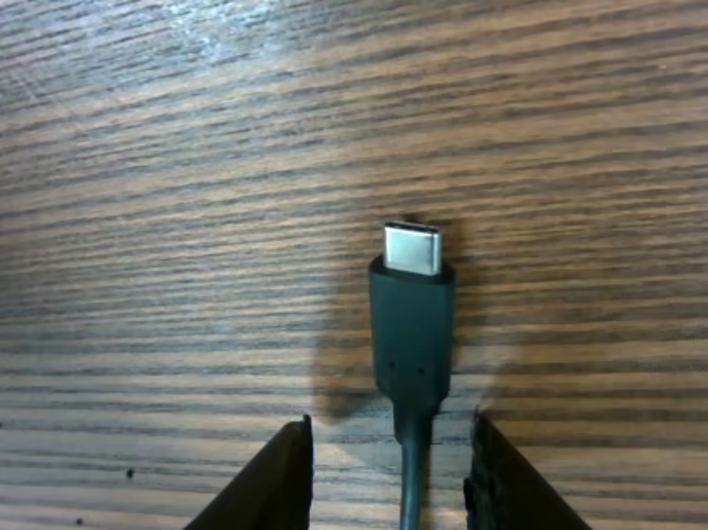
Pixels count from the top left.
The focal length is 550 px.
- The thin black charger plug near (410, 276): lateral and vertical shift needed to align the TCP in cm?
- Just 0.3 cm to the right and 3.5 cm up.
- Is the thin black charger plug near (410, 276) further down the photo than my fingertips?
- No.
